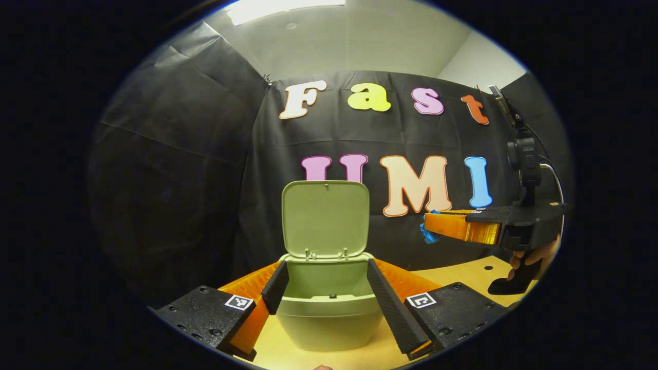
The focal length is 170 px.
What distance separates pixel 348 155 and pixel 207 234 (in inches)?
28.82

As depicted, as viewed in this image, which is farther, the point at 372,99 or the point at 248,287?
the point at 372,99

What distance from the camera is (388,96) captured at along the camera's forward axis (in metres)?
0.716

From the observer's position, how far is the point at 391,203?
26.24 inches

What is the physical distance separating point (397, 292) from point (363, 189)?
279 millimetres

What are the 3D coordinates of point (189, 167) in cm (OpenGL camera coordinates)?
(-49.8, 8.5, -43.0)

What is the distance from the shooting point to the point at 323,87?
0.789 m

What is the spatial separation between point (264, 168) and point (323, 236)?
0.624 meters

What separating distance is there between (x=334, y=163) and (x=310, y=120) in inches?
11.82

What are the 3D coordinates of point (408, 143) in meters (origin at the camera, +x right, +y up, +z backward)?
(0.373, 0.236, -0.679)

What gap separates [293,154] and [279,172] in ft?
0.414

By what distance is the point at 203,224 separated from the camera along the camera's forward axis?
0.505 metres

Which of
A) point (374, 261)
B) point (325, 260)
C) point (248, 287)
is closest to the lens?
point (248, 287)

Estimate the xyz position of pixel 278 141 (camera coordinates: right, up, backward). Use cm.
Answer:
(-26.4, 28.4, -81.3)

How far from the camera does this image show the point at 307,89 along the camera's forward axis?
2.666 ft

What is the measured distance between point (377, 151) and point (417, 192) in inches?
10.77

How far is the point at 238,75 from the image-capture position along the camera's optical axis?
22.10 inches

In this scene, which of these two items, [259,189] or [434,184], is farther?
[259,189]

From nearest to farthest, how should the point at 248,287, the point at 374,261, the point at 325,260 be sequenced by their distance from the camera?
the point at 248,287 < the point at 374,261 < the point at 325,260

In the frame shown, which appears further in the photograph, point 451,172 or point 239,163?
point 239,163

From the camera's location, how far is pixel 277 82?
86.4 centimetres

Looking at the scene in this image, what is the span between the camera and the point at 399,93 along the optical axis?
70.8 cm

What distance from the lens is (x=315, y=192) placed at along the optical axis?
344mm
